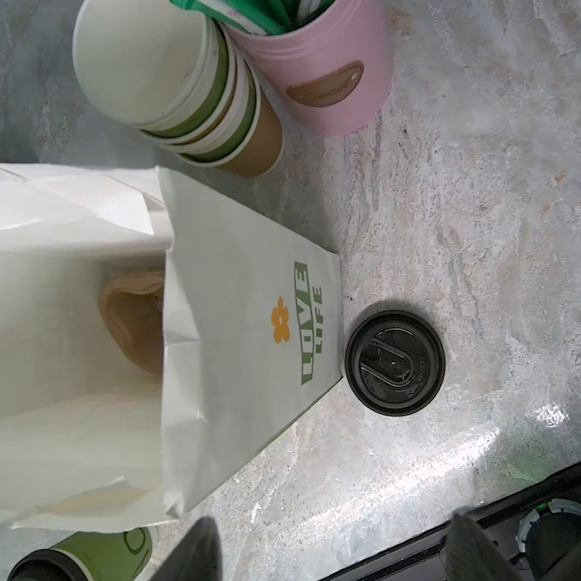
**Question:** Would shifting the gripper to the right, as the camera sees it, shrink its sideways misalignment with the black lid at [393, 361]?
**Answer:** yes

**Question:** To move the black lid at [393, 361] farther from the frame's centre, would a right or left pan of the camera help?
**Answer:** left

